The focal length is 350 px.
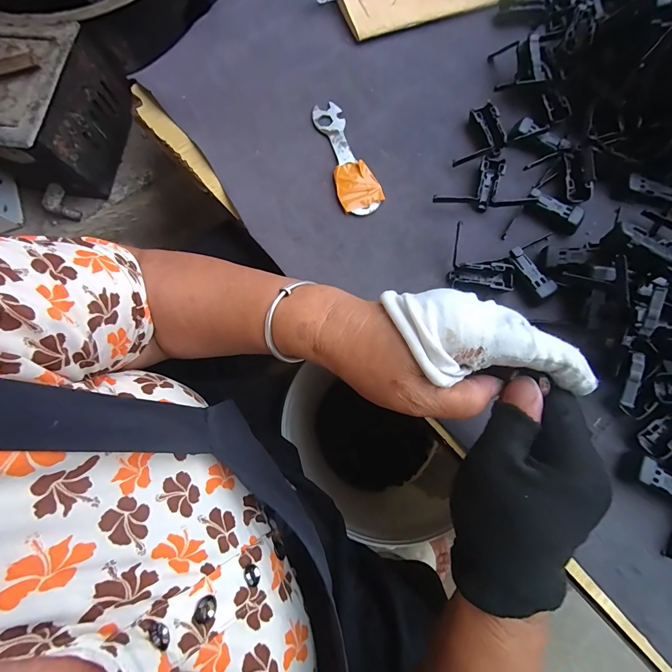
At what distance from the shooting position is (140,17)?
37.1 centimetres

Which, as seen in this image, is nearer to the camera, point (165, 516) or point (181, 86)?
point (165, 516)

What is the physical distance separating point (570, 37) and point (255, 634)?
51.7cm

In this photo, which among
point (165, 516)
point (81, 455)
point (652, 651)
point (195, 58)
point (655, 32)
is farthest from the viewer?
point (195, 58)

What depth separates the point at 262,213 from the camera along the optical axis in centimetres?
30.7

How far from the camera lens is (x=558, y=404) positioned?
18.2cm

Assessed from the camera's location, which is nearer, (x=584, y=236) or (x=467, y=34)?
(x=584, y=236)

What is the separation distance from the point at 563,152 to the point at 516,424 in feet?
0.870

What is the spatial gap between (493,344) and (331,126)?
0.879ft

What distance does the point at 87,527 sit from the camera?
0.162m

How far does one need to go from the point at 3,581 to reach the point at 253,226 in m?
0.262

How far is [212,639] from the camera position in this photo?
7.33 inches

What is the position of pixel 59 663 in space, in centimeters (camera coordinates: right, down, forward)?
(-11.0, 13.0, 13.9)

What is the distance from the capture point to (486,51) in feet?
1.165

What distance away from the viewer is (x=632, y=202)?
1.011 feet

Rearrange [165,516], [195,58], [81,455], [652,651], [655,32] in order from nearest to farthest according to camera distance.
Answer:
[81,455] → [165,516] → [652,651] → [655,32] → [195,58]

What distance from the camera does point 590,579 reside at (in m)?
0.237

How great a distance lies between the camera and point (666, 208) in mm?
300

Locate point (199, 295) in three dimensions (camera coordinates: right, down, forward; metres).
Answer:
(-0.097, -0.029, 0.250)

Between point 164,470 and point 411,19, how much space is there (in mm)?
470

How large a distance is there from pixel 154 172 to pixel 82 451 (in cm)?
39.4

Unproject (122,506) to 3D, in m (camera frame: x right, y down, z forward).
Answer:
(-0.109, 0.087, 0.178)

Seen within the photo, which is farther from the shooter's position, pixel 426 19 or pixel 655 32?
pixel 426 19
